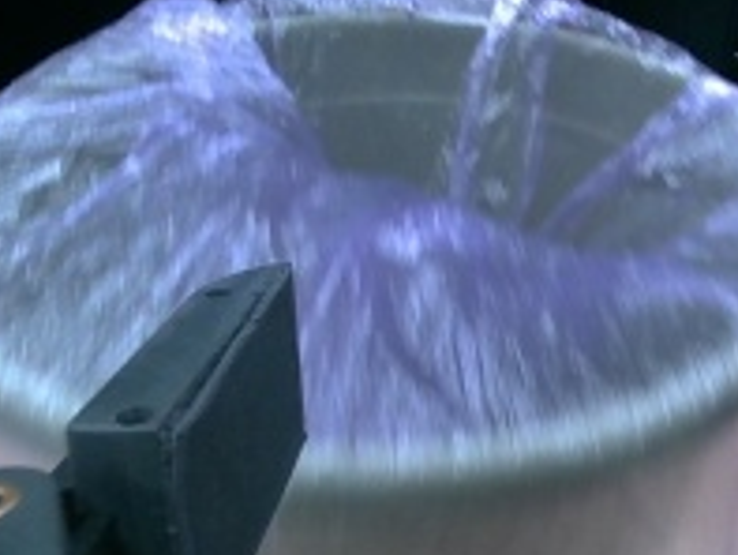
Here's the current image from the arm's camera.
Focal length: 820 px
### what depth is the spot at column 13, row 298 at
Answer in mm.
169 mm

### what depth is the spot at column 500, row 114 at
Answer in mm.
283 mm

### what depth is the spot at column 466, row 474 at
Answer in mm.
121 mm

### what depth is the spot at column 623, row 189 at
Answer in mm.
255 mm

